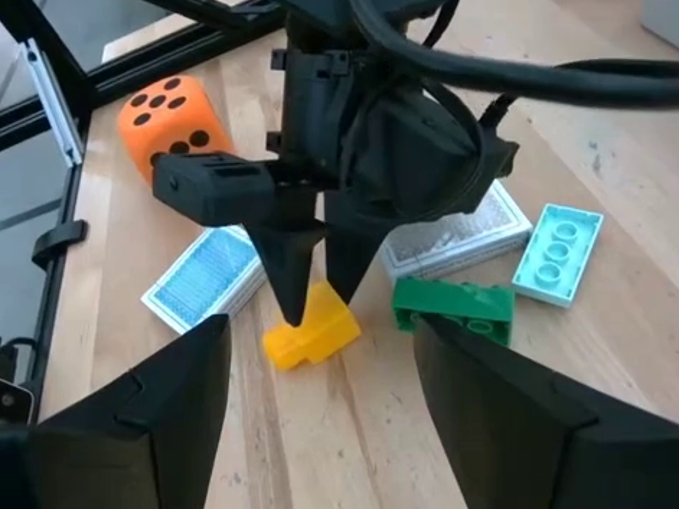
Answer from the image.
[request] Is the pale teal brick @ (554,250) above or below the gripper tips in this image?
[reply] Above.
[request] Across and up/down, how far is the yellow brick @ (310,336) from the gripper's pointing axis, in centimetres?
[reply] 0.9 cm to the right, 9.0 cm down.
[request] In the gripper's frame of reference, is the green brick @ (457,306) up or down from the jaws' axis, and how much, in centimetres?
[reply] 6.2 cm down.
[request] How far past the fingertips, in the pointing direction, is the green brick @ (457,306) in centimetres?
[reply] 13.2 cm.
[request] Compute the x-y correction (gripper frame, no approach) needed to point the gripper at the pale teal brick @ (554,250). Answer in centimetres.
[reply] 15.6 cm to the right, 4.1 cm down.
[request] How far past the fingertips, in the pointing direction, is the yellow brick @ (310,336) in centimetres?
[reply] 14.8 cm.
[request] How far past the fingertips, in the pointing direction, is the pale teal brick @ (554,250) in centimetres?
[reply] 16.5 cm.
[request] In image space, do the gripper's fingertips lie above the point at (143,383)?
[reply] Yes.
